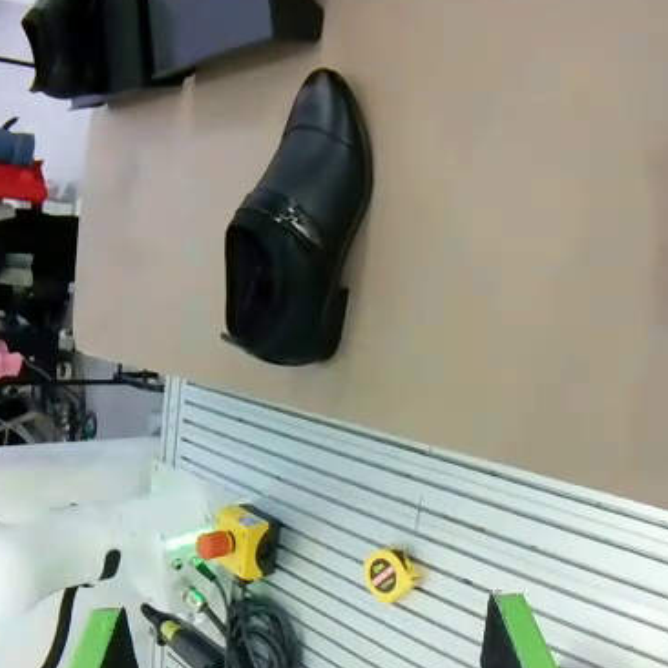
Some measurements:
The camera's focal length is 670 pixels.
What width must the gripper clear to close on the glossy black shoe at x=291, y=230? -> ~10 cm
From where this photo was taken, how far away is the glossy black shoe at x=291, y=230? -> ~53 cm
